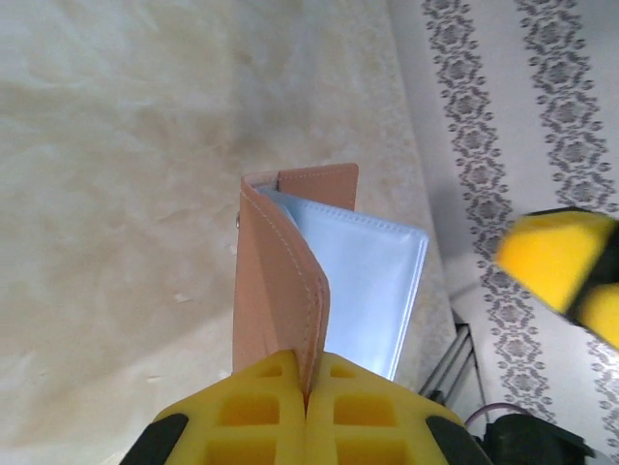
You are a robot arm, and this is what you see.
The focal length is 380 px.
<question>Depth of the spot at 99,87 from the viewer? Reply in plain English.</question>
<answer>It's roughly 195 mm from the lens.</answer>
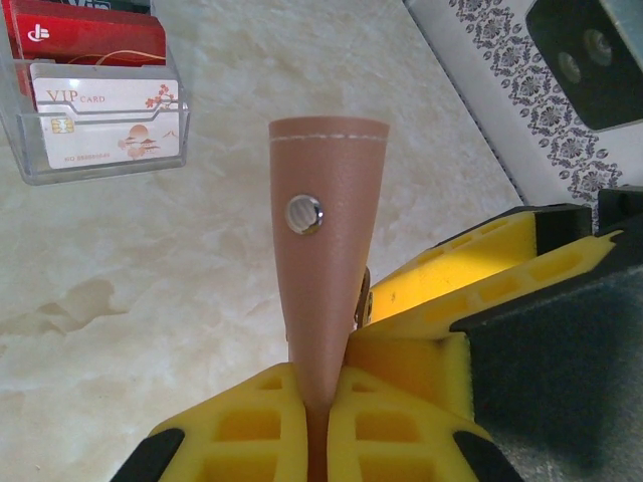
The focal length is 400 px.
<question>Depth of the spot at 98,181 from the viewer? Reply in plain English.</question>
<answer>It's roughly 269 mm from the lens.</answer>
